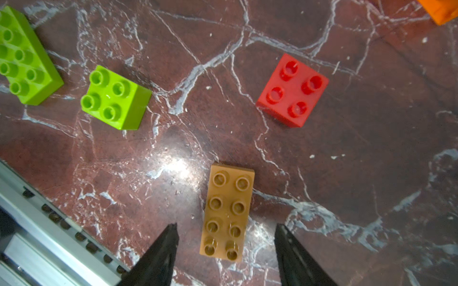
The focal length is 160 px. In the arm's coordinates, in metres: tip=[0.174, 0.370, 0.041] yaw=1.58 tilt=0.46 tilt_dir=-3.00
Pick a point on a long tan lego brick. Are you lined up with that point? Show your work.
Long tan lego brick: pixel (229, 210)
Going straight down, the gripper lands at: (228, 216)
Error right in the picture ≈ 0.001 m
Error up in the picture ≈ 0.004 m
Picture right, in the arm's axes = (cos(yaw), sin(yaw)) = (cos(1.58), sin(1.58)) = (-0.009, 1.000)
Picture up, in the arm's axes = (-sin(yaw), cos(yaw)) = (-1.000, -0.009)
Move = error right × picture right + error up × picture up = 0.001 × (-0.009, 1.000) + 0.004 × (-1.000, -0.009) = (-0.004, 0.001) m
Target = tip + move = (0.174, 0.370) + (-0.004, 0.001) = (0.170, 0.371) m
Length of the move = √((-0.004)² + 0.001²) = 0.004 m
Lined up (within 0.02 m)? 0.004 < 0.02, so yes
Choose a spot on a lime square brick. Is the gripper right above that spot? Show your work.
Lime square brick: pixel (113, 98)
Going straight down, the gripper lands at: (228, 216)
Error right in the picture ≈ -0.077 m
Error up in the picture ≈ 0.076 m
Picture right, in the arm's axes = (cos(yaw), sin(yaw)) = (cos(1.58), sin(1.58)) = (-0.009, 1.000)
Picture up, in the arm's axes = (-sin(yaw), cos(yaw)) = (-1.000, -0.009)
Move = error right × picture right + error up × picture up = -0.077 × (-0.009, 1.000) + 0.076 × (-1.000, -0.009) = (-0.075, -0.078) m
Target = tip + move = (0.174, 0.370) + (-0.075, -0.078) = (0.099, 0.292) m
Length of the move = √((-0.075)² + (-0.078)²) = 0.108 m
Lined up (within 0.02 m)? 0.108 ≥ 0.02, so no
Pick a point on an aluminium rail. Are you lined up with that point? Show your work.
Aluminium rail: pixel (49, 223)
Going straight down, the gripper lands at: (228, 216)
Error right in the picture ≈ -0.160 m
Error up in the picture ≈ -0.021 m
Picture right, in the arm's axes = (cos(yaw), sin(yaw)) = (cos(1.58), sin(1.58)) = (-0.009, 1.000)
Picture up, in the arm's axes = (-sin(yaw), cos(yaw)) = (-1.000, -0.009)
Move = error right × picture right + error up × picture up = -0.160 × (-0.009, 1.000) + (-0.021) × (-1.000, -0.009) = (0.022, -0.160) m
Target = tip + move = (0.174, 0.370) + (0.022, -0.160) = (0.196, 0.210) m
Length of the move = √(0.022² + (-0.160)²) = 0.162 m
Lined up (within 0.02 m)? 0.162 ≥ 0.02, so no
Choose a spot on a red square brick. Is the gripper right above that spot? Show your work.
Red square brick: pixel (292, 89)
Going straight down, the gripper lands at: (228, 216)
Error right in the picture ≈ 0.040 m
Error up in the picture ≈ 0.080 m
Picture right, in the arm's axes = (cos(yaw), sin(yaw)) = (cos(1.58), sin(1.58)) = (-0.009, 1.000)
Picture up, in the arm's axes = (-sin(yaw), cos(yaw)) = (-1.000, -0.009)
Move = error right × picture right + error up × picture up = 0.040 × (-0.009, 1.000) + 0.080 × (-1.000, -0.009) = (-0.080, 0.039) m
Target = tip + move = (0.174, 0.370) + (-0.080, 0.039) = (0.094, 0.409) m
Length of the move = √((-0.080)² + 0.039²) = 0.089 m
Lined up (within 0.02 m)? 0.089 ≥ 0.02, so no
